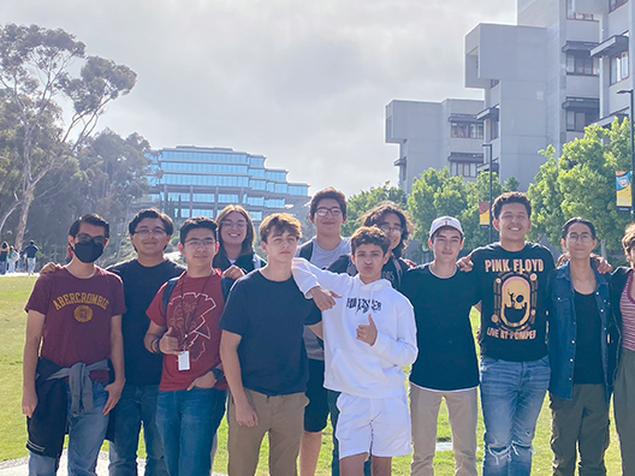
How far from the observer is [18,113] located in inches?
2220

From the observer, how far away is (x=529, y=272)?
4850mm

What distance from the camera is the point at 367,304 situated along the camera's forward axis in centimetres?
444

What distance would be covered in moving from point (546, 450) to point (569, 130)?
5055cm

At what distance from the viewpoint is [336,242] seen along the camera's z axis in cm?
547

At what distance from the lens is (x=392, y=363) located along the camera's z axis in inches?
170

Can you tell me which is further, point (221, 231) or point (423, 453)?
point (221, 231)

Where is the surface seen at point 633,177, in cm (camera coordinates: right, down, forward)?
(1409, -271, 3140)

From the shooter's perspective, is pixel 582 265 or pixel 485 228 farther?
pixel 485 228

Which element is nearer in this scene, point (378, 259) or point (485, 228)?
point (378, 259)

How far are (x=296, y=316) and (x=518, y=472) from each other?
71.7 inches

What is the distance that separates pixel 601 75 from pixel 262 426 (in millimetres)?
45228

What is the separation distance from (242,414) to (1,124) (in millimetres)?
56486

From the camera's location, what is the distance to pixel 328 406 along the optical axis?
4917 millimetres

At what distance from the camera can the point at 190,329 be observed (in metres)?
4.63

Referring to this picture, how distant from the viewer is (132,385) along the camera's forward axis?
4.87 meters

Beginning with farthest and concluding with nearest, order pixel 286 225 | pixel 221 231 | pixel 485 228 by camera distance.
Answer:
pixel 485 228, pixel 221 231, pixel 286 225

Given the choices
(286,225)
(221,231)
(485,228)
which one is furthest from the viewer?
(485,228)

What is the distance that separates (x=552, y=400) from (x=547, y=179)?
3596 cm

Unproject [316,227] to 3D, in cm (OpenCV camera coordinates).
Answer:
(0, -7, 532)

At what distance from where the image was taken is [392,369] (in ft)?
14.4

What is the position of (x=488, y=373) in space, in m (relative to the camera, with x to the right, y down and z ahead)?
(1.13, 0.90, 4.75)

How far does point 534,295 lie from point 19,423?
612 centimetres
